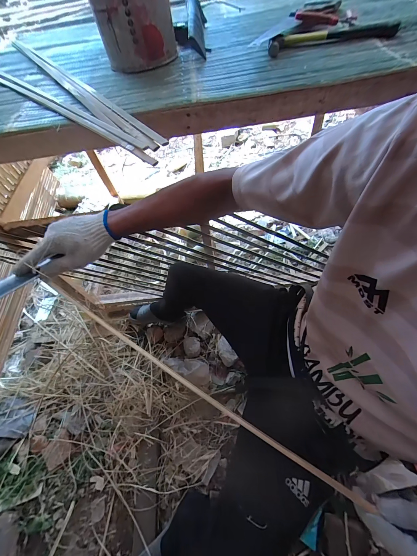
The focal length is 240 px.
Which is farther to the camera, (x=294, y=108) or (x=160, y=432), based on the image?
(x=160, y=432)

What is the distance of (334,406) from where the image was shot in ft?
1.322

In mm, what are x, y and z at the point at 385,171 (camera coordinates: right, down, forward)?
(151, -92, 205)

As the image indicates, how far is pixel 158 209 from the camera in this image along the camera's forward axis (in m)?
0.411

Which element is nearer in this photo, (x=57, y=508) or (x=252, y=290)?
(x=252, y=290)

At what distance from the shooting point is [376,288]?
0.254 meters

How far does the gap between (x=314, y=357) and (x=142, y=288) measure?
29.51 inches

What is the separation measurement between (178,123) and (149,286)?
64.7 cm

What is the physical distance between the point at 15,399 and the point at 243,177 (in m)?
1.192

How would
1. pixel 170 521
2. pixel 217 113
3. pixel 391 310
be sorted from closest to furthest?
pixel 391 310 < pixel 217 113 < pixel 170 521

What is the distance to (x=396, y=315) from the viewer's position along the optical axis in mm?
249

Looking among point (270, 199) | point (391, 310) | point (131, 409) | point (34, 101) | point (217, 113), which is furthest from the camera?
point (131, 409)

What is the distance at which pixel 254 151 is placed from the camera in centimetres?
169.4

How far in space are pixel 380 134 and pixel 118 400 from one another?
1.014 metres

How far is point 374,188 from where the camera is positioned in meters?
0.215

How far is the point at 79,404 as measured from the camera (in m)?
0.910

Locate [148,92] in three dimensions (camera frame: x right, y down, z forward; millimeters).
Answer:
(-123, -383, 495)

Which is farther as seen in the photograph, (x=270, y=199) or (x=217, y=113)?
(x=217, y=113)

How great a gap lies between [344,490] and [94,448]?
2.692 ft

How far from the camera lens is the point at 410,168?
19.3 cm

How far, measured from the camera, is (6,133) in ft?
1.570

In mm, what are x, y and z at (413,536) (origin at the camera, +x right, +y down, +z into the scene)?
(246, 310, 288)

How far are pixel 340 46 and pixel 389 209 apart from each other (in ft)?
1.777
